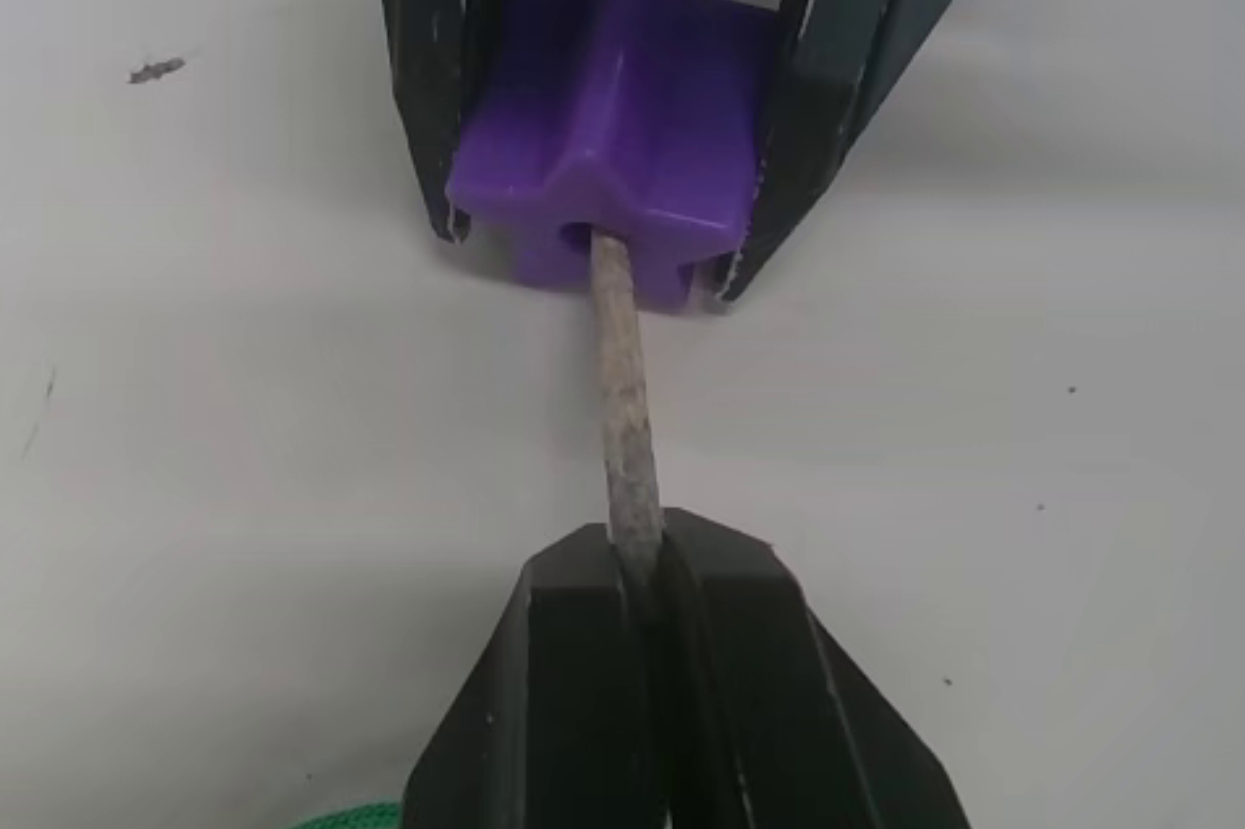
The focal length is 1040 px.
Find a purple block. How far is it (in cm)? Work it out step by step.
Position in the image: (615, 118)
Edge pixels: (490, 77), (758, 148)
Size in pixels = sqrt((758 - 490)**2 + (148 - 77)**2) = 277 px
Physical size ~ 3.0 cm
Depth = focal length * physical size / size in pixels = 1040 * 3.0 / 277 = 11.3 cm
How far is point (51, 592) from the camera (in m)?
0.117
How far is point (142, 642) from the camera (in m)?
0.115
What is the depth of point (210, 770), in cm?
11.1
